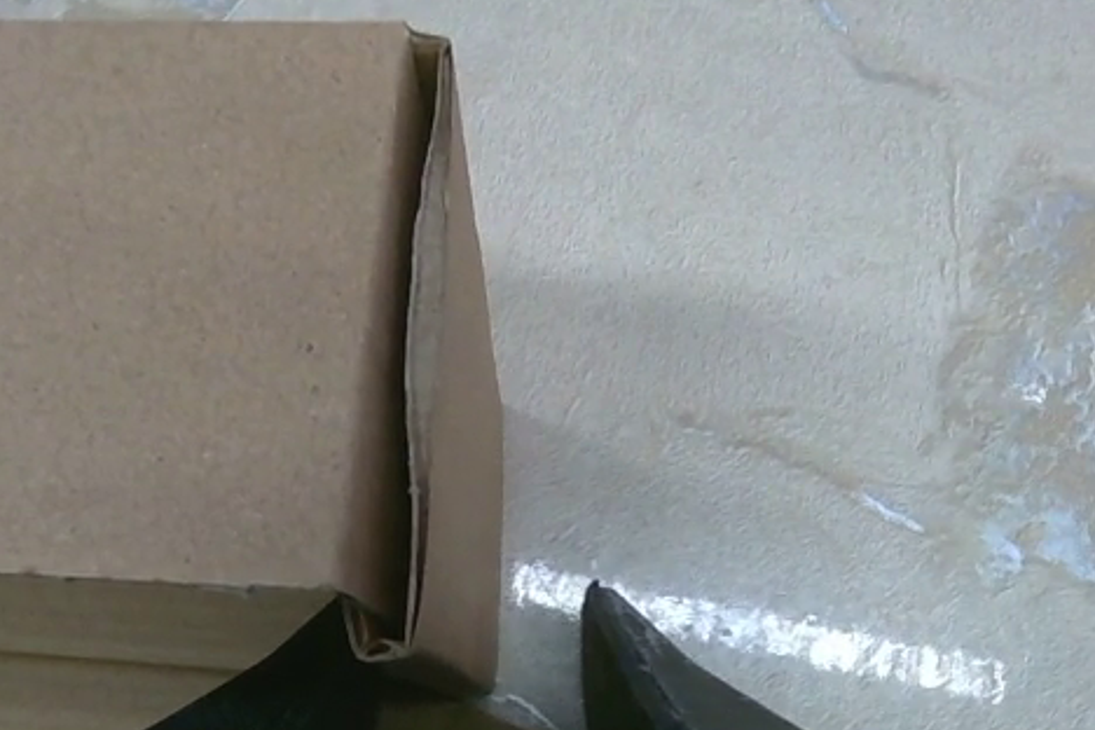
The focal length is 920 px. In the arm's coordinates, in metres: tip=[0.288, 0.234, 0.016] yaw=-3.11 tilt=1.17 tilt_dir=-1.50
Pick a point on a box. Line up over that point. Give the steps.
Box: pixel (106, 354)
Where the gripper would land: (478, 609)
Offset right in the image ≈ -0.023 m
Offset up in the image ≈ 0.007 m
Image right, in the arm's axes = (cos(yaw), sin(yaw)) = (cos(-3.11), sin(-3.11)) = (-1.000, -0.032)
Image up, in the arm's axes = (-sin(yaw), cos(yaw)) = (0.032, -1.000)
Move = offset right × image right + offset up × image up = -0.023 × (-1.000, -0.032) + 0.007 × (0.032, -1.000) = (0.023, -0.006) m
Target = tip + move = (0.288, 0.234) + (0.023, -0.006) = (0.311, 0.228) m
Distance to move = √(0.023² + (-0.006)²) = 0.024 m
Already lined up (within 0.02 m)? 0.024 ≥ 0.02, so no
